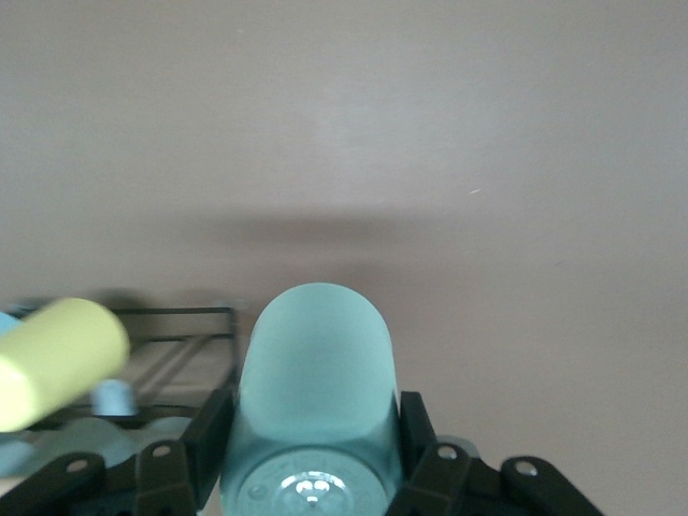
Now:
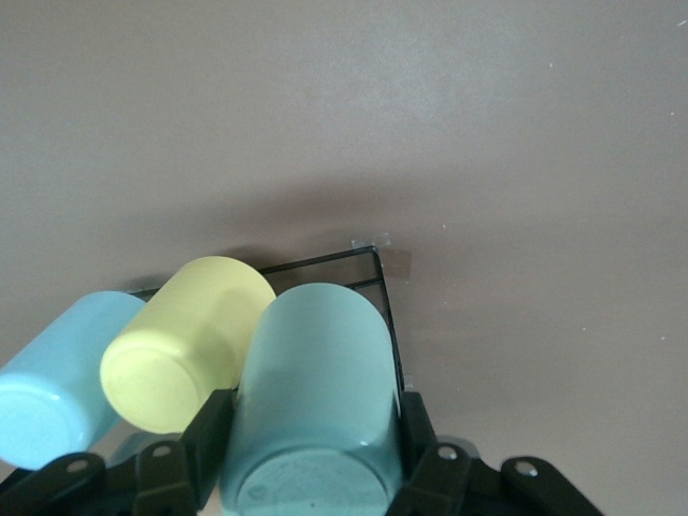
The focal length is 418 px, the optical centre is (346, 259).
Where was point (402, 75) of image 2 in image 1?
[269, 185]
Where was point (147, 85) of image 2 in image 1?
[71, 152]
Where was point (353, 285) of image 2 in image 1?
[210, 336]
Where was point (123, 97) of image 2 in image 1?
[50, 156]
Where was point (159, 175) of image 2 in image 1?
[68, 221]
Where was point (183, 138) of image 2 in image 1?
[92, 196]
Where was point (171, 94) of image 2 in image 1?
[89, 162]
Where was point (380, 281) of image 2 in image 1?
[230, 336]
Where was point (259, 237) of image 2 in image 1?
[141, 284]
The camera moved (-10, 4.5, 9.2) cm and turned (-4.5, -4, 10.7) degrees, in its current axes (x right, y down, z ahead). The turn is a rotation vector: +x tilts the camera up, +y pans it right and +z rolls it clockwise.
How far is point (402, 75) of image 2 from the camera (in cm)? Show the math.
In image 1: (269, 185)
Lens distortion: small
Corrected for the turn = (269, 185) rotated by (4.5, 4, -10.7) degrees = (282, 165)
Shift in x = 282 - 402 = -120 px
Pixels from centre = 282 - 346 = -64 px
Depth = (focal length * move right - pixels from centre * move ahead) / shift = (418 * (-10) - (-64) * 9.2) / (-120) = (-4180 - (-588.8)) / (-120) = -3591.2 / (-120) = 29.9 cm
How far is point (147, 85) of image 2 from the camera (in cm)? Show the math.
In image 1: (71, 152)
Lens distortion: small
Corrected for the turn = (71, 152) rotated by (4.5, 4, -10.7) degrees = (89, 171)
Shift in y = 171 - 85 = 86 px
Pixels from centre = 171 - 259 = -88 px
Depth = (focal length * move down - pixels from centre * move ahead) / shift = (418 * 4.5 - (-88) * 9.2) / 86 = (1881 - (-809.6)) / 86 = 2690.6 / 86 = 31.3 cm
